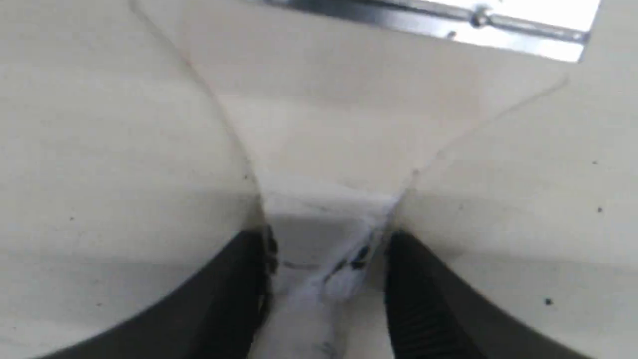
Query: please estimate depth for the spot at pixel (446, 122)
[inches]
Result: About 3.8 inches.
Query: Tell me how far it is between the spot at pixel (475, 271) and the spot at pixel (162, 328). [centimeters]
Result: My estimate is 7.5 centimeters.
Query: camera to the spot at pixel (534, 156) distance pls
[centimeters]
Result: It's roughly 10.1 centimeters from the lens.
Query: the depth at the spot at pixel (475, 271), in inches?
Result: The spot at pixel (475, 271) sits about 4.4 inches away.
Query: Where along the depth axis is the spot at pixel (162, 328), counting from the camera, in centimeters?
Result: Estimated at 7.0 centimeters.
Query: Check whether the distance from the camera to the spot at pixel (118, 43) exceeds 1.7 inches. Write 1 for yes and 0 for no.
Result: 1
